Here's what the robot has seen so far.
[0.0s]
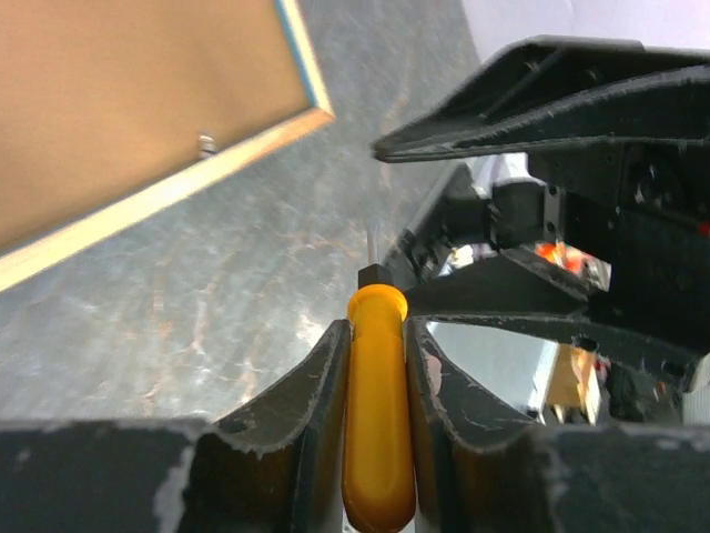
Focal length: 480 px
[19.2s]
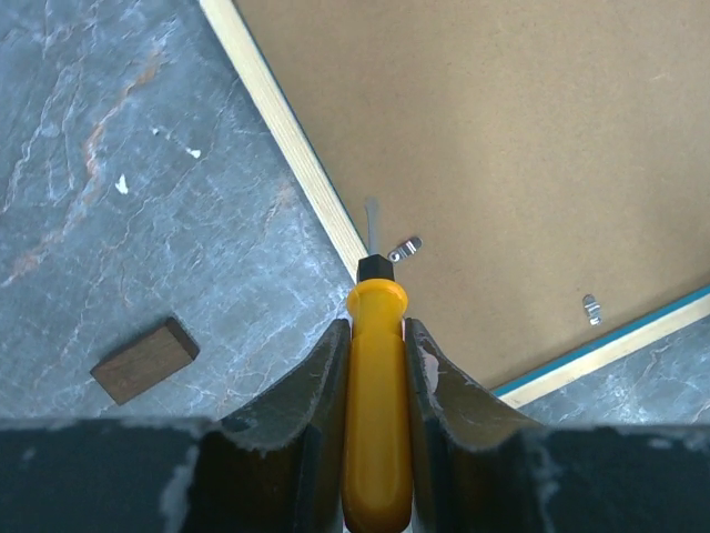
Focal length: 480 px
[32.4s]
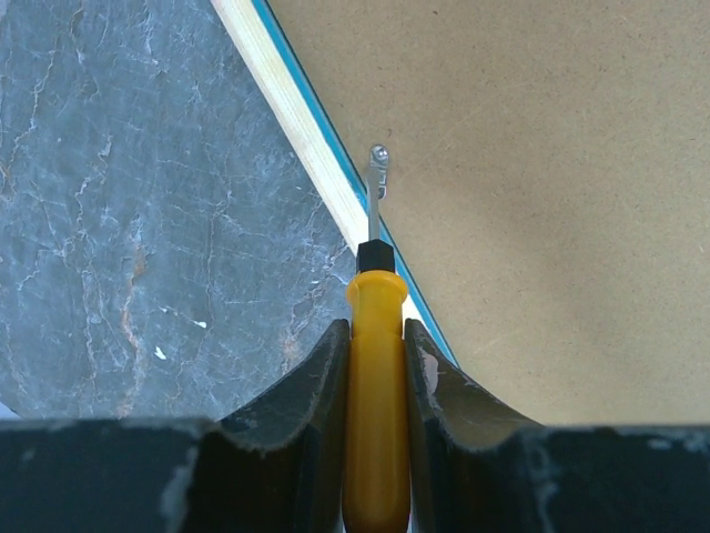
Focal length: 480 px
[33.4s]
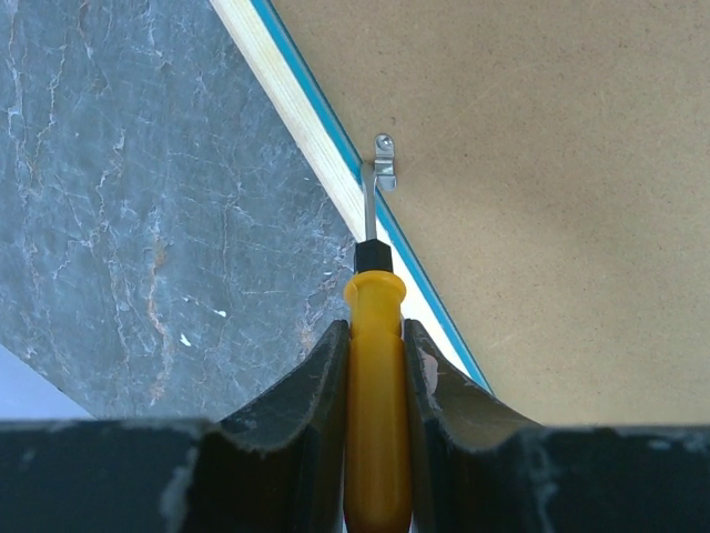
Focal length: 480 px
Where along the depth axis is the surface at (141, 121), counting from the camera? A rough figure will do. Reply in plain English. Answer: The depth is 24cm.
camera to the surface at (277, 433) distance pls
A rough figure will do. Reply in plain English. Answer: About 7cm.
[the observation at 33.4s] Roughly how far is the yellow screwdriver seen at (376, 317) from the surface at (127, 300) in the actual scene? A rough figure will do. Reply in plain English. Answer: Around 25cm.
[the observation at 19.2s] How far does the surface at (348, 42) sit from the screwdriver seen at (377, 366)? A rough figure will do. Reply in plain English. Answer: Best guess: 21cm.
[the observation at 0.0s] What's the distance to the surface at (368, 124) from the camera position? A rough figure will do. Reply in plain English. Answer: Looks like 51cm.
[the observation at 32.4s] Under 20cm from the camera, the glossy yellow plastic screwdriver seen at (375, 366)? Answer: Yes.
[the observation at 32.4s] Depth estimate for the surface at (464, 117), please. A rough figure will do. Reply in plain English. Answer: 18cm.
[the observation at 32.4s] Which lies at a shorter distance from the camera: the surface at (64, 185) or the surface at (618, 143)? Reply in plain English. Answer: Going with the surface at (618, 143).
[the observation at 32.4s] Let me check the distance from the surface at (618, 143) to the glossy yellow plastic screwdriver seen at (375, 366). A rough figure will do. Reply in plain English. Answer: Roughly 12cm.
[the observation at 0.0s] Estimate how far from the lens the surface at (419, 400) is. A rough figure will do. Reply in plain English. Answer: The depth is 9cm.
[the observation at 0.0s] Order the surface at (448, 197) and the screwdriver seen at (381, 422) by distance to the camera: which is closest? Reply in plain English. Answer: The screwdriver seen at (381, 422), by the look of it.
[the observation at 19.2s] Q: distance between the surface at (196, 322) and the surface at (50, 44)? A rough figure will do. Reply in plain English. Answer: Somewhere around 18cm.
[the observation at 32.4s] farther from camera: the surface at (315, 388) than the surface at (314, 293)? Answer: No.
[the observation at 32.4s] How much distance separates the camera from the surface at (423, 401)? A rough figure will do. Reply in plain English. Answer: It's 8cm away.
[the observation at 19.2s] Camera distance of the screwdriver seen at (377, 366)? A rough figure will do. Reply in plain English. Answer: Around 12cm.
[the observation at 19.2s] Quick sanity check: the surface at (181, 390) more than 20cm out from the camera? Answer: Yes.
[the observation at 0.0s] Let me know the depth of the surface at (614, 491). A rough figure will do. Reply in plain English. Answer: The surface at (614, 491) sits about 3cm away.
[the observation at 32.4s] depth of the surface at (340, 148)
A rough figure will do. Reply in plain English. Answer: It's 20cm away.
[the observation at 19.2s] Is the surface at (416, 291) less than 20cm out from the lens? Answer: No.
